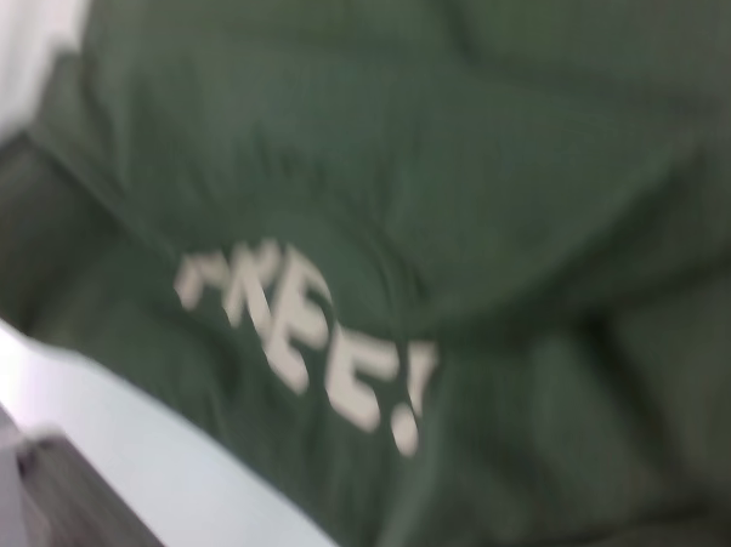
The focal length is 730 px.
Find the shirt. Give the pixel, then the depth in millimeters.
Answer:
(454, 169), 271 millimeters

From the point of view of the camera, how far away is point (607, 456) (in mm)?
223

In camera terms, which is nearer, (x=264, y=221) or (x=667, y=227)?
(x=667, y=227)

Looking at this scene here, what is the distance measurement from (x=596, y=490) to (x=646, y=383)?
3.6 cm

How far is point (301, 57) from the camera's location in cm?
33.8

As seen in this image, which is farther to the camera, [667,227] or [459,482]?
[459,482]

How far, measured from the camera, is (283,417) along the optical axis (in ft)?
1.082

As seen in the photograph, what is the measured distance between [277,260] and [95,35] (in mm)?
250

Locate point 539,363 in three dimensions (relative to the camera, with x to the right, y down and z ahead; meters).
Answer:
(0.058, 0.030, 0.244)

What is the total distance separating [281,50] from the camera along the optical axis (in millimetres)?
349

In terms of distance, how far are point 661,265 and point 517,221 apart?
52mm

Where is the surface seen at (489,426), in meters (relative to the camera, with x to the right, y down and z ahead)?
(0.043, 0.053, 0.253)

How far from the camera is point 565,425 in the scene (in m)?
0.234

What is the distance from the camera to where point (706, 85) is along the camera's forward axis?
21.4 centimetres

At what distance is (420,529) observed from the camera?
0.868 ft

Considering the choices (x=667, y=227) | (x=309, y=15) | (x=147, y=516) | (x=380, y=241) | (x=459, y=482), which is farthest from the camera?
(x=147, y=516)

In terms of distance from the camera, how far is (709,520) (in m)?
0.206

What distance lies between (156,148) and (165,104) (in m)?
0.025
